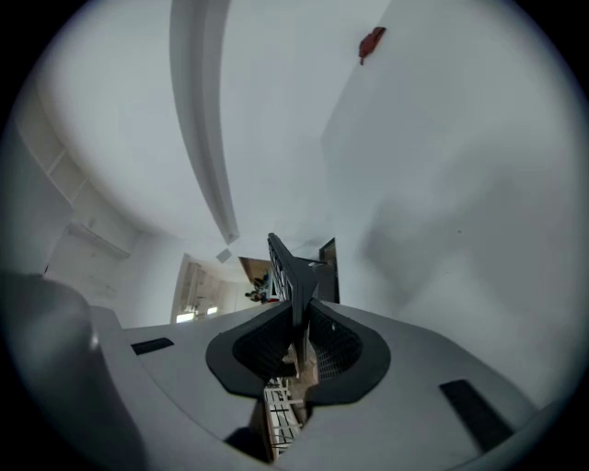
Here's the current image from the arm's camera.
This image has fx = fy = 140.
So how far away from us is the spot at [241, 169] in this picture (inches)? That's 32.4 in.
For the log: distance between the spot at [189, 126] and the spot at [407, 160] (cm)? Around 84.8 cm.
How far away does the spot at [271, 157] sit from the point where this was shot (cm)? About 76.1 cm.
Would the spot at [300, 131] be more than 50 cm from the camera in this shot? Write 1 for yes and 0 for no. 1
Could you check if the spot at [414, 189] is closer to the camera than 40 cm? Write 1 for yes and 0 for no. 1
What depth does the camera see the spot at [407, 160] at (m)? 0.183 m, roughly.
